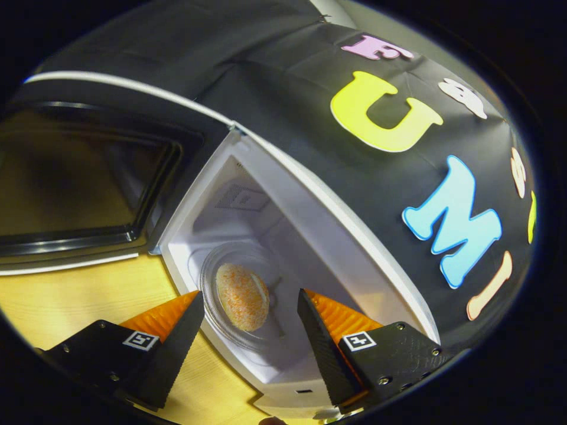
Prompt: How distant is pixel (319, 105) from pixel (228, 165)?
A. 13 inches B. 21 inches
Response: B

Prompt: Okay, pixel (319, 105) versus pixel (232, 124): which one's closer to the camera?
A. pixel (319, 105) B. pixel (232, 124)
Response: B

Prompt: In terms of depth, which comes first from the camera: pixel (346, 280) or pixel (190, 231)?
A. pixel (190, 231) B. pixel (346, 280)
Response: B

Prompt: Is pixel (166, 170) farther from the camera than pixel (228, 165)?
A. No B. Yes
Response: A

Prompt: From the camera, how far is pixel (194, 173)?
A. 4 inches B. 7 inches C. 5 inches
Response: B

